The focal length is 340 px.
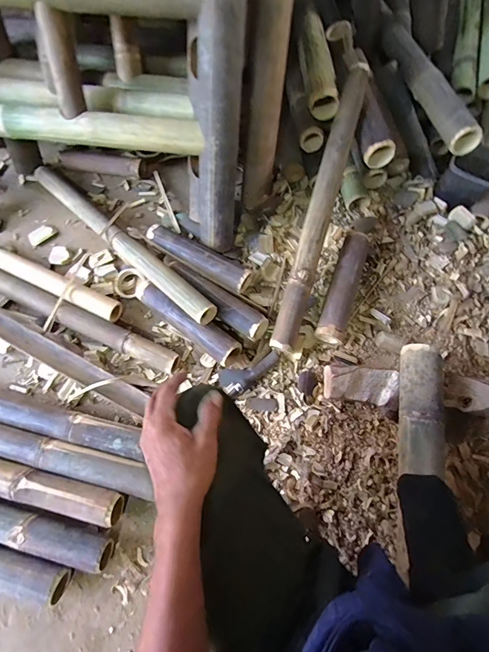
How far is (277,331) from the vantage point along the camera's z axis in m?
0.694

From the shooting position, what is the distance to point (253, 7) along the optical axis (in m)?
0.627

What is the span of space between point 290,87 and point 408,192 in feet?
1.311

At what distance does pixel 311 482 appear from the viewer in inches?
25.15

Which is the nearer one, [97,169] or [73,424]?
[73,424]

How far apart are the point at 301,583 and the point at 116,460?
394 mm

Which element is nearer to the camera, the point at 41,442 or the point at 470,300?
the point at 41,442

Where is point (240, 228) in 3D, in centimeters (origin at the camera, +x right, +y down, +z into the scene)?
(-0.9, -24.5, 84.6)

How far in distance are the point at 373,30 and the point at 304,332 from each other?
2.676 ft

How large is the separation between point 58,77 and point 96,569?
0.877 m

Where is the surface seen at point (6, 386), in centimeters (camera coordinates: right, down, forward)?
(-50.4, 12.7, 73.7)

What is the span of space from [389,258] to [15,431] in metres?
0.867

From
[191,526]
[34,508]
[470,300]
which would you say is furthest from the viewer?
[470,300]

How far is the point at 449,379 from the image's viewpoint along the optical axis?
68.0 centimetres

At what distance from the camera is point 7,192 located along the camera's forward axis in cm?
92.0

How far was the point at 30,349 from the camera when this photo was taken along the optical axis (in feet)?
2.315

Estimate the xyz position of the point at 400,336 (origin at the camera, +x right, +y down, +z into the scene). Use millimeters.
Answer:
(337, 21, 732)

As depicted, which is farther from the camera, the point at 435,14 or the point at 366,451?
the point at 435,14

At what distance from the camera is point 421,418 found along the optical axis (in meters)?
0.581

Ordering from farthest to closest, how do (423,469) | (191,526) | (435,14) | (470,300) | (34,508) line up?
(435,14) → (470,300) → (34,508) → (423,469) → (191,526)

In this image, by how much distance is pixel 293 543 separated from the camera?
0.411 meters

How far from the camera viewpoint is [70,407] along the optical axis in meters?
0.718

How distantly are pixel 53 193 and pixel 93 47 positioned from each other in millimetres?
356
